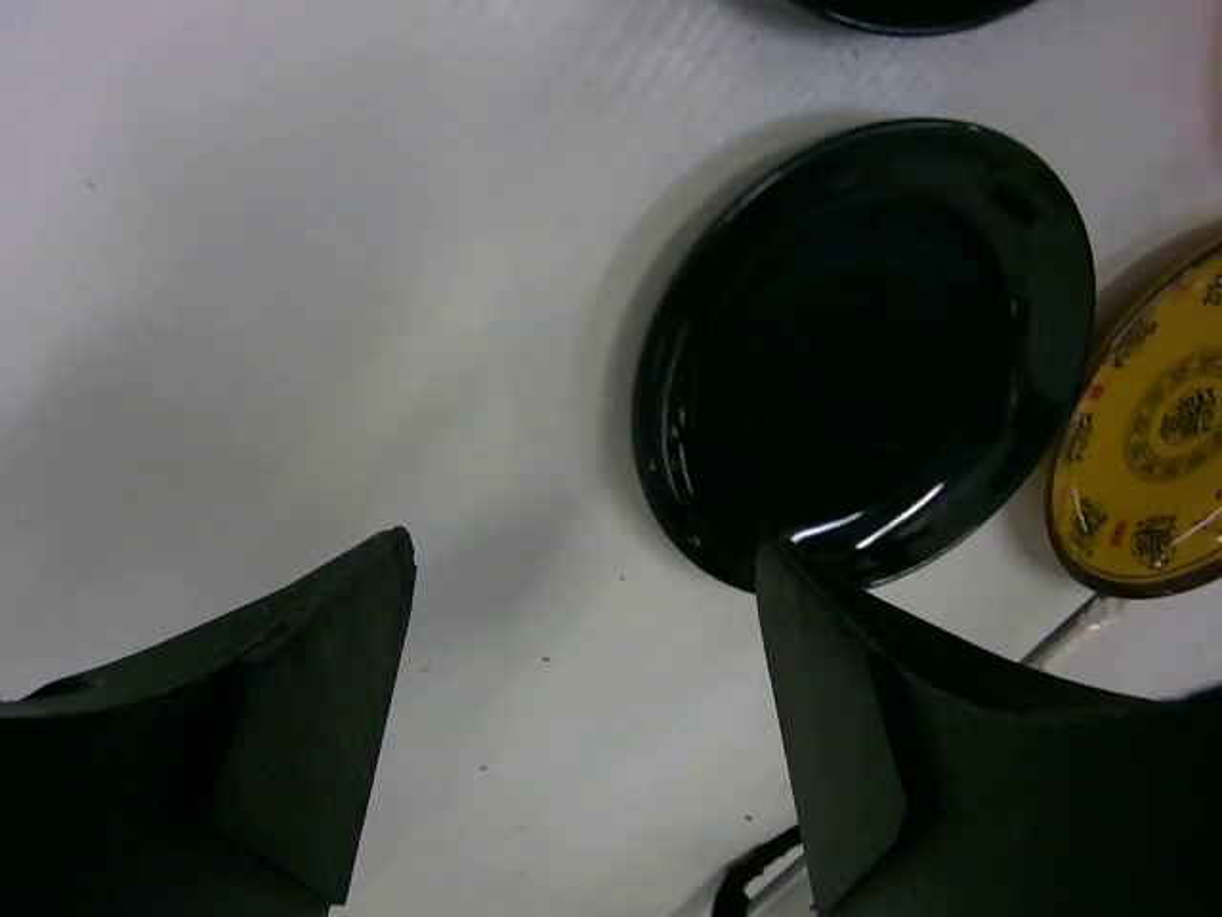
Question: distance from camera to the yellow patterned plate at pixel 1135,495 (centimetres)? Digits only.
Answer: 29.4

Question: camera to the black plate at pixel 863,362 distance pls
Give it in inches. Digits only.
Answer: 9.1

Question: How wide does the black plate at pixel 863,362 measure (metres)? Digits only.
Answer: 0.150

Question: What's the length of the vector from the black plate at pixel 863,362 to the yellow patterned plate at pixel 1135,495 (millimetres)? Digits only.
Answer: 150

